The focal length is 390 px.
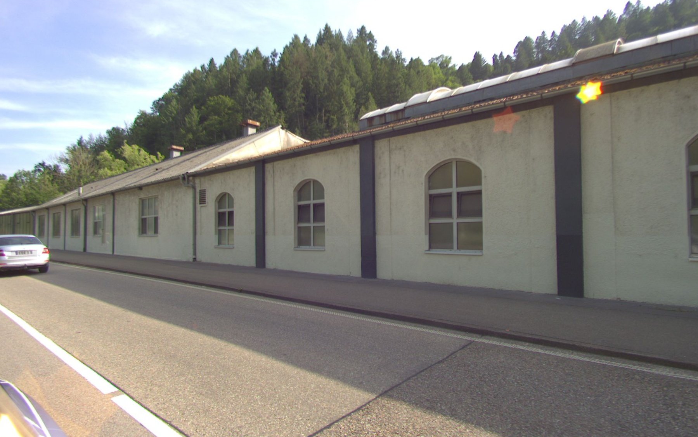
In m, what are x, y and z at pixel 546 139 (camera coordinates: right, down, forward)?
(3.98, -1.54, 7.89)

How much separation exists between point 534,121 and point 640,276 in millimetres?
3404

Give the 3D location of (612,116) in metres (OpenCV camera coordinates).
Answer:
(4.81, -1.81, 7.15)

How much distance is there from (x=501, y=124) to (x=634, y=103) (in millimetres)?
2320

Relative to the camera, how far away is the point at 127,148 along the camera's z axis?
68178 millimetres

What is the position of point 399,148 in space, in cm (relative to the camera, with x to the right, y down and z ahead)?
(131, -177, 1015)

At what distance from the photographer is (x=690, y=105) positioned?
6.47 meters

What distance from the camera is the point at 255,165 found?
1389 cm

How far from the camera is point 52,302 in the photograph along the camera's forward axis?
26.1 feet

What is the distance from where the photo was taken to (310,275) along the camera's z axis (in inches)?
428

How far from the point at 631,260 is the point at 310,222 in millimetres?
8339

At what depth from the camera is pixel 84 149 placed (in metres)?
74.2

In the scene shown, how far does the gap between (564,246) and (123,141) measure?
75846mm

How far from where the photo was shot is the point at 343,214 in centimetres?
1132

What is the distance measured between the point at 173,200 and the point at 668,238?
18084mm

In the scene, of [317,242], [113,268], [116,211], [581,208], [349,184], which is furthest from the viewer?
[116,211]

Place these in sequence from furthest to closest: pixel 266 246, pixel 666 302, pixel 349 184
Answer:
pixel 266 246, pixel 349 184, pixel 666 302

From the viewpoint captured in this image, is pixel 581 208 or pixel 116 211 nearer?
pixel 581 208

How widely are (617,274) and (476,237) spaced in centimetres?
310

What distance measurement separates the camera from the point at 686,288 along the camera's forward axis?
6475 mm

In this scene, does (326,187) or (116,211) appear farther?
(116,211)

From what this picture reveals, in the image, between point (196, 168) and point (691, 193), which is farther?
point (196, 168)

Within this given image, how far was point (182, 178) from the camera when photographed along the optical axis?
1739cm
